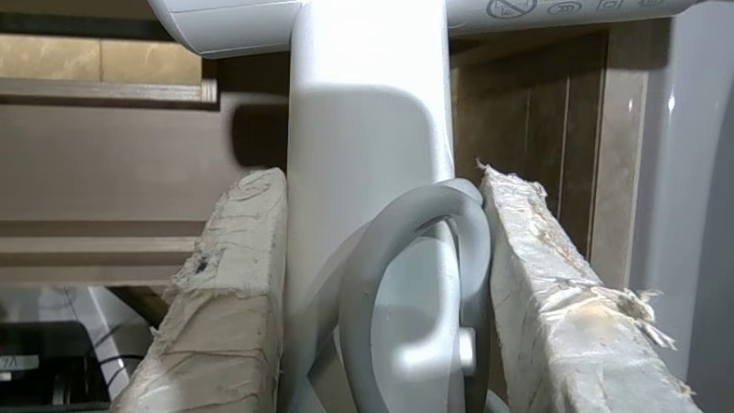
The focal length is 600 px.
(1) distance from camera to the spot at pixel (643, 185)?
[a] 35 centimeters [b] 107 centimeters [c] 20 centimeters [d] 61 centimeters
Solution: [d] 61 centimeters
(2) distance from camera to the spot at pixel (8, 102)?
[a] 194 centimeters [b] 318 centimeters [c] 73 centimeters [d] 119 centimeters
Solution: [c] 73 centimeters
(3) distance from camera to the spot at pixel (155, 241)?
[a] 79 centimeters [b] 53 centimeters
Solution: [a] 79 centimeters
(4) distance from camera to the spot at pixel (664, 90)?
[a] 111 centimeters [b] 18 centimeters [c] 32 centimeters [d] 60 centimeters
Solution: [d] 60 centimeters
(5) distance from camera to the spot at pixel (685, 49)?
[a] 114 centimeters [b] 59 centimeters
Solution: [b] 59 centimeters
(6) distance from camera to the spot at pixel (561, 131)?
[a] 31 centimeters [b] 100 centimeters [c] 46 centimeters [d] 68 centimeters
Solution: [d] 68 centimeters
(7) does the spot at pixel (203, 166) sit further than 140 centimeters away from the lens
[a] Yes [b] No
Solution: [b] No
